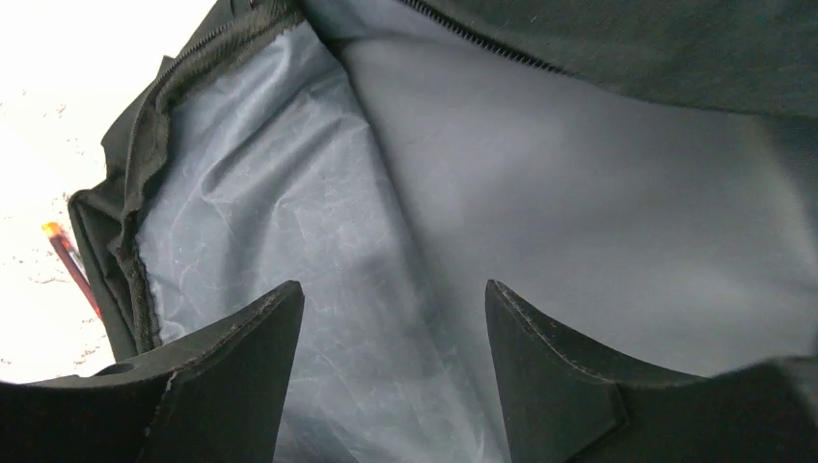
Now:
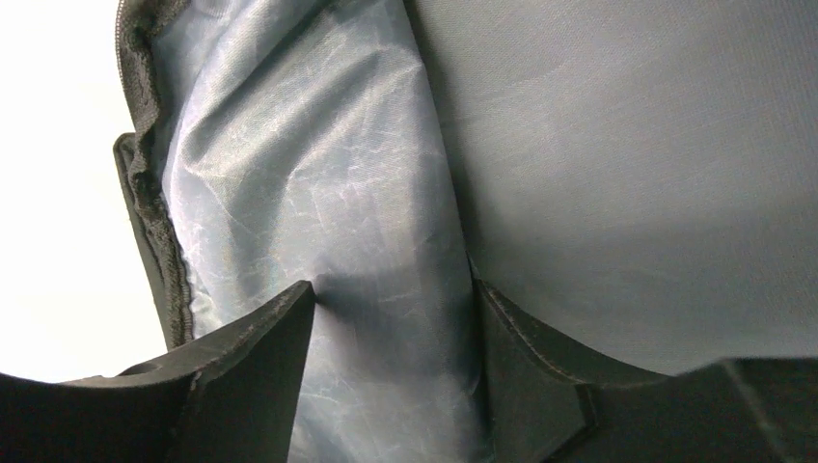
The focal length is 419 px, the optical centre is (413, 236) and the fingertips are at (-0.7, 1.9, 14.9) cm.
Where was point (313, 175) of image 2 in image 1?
[295, 201]
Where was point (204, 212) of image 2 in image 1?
[209, 232]
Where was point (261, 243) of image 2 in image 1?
[249, 258]
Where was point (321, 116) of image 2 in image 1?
[302, 159]
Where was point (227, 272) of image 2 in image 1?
[220, 283]
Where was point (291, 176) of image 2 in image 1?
[277, 203]
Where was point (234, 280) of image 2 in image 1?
[225, 289]
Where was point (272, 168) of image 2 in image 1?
[266, 196]
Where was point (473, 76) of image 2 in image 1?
[396, 132]
